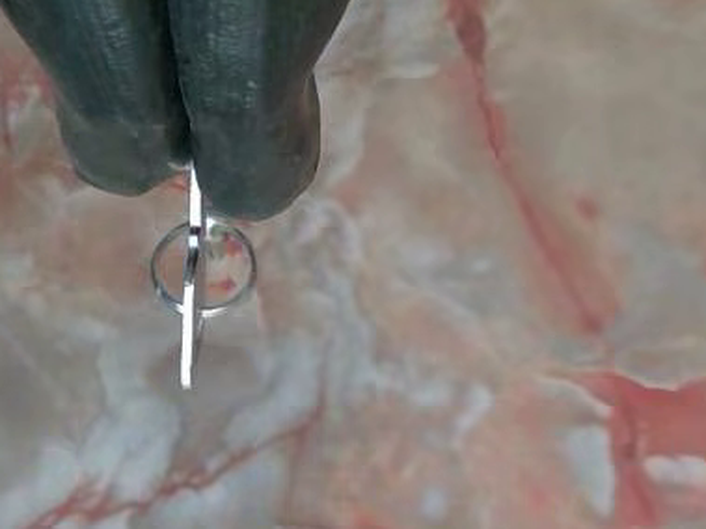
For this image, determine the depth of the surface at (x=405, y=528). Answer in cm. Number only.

33.3

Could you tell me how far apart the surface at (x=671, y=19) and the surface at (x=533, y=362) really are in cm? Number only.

19.4

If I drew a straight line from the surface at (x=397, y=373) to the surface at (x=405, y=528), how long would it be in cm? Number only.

6.6

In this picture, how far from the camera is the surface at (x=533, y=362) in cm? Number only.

34.6

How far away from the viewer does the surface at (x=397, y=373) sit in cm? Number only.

36.1

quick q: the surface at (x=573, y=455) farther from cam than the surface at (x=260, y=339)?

no

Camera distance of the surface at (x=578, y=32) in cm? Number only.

41.1

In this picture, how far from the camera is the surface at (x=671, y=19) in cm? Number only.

39.9

